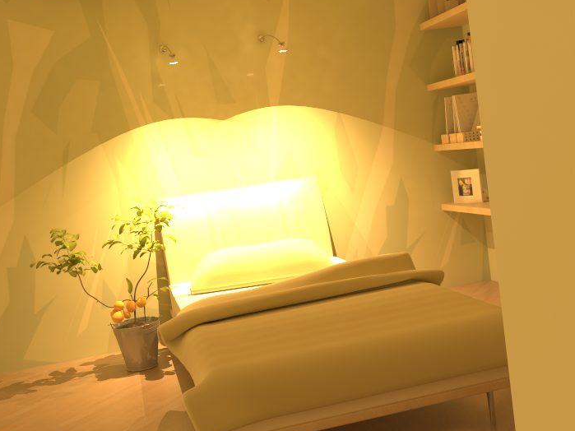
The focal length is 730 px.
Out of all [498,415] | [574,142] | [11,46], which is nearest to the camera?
[574,142]

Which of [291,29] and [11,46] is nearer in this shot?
[11,46]

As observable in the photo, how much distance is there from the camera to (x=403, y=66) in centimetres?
481

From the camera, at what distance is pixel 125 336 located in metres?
3.92

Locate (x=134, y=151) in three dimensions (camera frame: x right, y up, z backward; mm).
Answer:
(-933, 389, -4437)

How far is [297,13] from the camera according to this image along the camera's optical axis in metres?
4.62

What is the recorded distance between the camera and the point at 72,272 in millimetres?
3971

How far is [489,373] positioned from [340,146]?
2469 millimetres

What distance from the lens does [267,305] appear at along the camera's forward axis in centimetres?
305

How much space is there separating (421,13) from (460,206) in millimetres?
1304

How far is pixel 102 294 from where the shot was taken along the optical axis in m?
4.44

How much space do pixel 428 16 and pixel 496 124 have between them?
4.29 metres

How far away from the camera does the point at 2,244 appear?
429 cm

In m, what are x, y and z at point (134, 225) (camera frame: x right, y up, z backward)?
(-0.85, -0.06, -4.03)

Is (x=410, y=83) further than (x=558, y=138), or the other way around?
(x=410, y=83)

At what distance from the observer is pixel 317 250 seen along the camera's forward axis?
4.13 m

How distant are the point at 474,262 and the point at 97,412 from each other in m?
2.77

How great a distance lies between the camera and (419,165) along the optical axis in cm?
488

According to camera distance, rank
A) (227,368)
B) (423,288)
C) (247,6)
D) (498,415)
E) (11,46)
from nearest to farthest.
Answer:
(227,368), (498,415), (423,288), (11,46), (247,6)

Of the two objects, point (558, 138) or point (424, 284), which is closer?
point (558, 138)

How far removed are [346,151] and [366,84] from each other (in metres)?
0.46

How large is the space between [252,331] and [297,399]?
51cm

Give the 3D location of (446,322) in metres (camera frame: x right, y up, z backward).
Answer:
(0.54, -0.37, -2.51)
